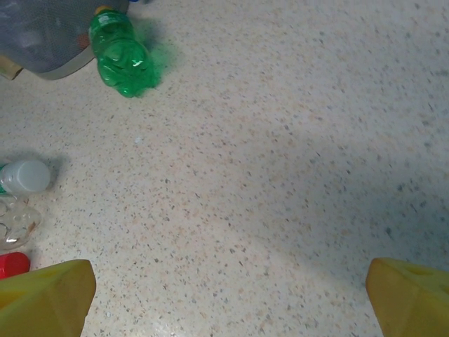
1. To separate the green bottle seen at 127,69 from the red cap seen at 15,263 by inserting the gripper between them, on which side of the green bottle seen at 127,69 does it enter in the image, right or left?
Left.
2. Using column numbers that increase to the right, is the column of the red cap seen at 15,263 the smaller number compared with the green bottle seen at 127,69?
Yes.
